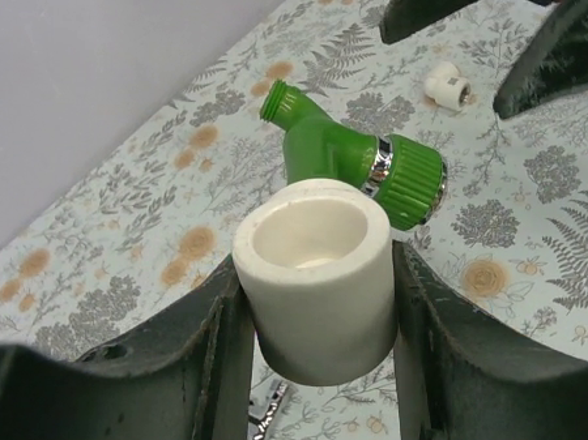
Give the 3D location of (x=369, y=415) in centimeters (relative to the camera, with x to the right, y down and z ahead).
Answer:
(6.3, 16.2, 42.9)

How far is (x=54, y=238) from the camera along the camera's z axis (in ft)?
2.21

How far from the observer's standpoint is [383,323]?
0.11 meters

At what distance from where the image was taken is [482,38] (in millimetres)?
641

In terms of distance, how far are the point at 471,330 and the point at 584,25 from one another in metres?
0.15

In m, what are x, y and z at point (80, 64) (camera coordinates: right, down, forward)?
(-0.273, -0.200, 0.664)

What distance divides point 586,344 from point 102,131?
63.7 centimetres

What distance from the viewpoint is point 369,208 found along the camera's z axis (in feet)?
0.37

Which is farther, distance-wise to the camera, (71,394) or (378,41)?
(378,41)

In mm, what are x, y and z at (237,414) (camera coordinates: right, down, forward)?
(-11, 37, 102)

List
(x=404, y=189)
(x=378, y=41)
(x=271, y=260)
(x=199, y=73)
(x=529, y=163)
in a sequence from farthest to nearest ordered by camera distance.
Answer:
(x=199, y=73) > (x=378, y=41) > (x=529, y=163) > (x=404, y=189) > (x=271, y=260)

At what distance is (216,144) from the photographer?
26.81 inches

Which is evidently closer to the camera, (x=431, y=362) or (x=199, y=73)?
(x=431, y=362)

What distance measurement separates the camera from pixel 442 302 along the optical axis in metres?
0.10

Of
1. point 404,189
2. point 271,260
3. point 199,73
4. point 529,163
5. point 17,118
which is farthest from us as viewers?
point 199,73

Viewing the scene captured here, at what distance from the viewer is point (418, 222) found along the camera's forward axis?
21.0 cm

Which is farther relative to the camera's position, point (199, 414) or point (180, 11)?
point (180, 11)

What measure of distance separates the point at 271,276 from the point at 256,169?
538 millimetres

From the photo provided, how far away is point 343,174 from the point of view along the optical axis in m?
0.20

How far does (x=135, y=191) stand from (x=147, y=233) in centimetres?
7.8

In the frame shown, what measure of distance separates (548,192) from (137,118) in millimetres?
560

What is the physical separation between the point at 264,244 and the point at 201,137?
605mm

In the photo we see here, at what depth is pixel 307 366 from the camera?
0.11 m
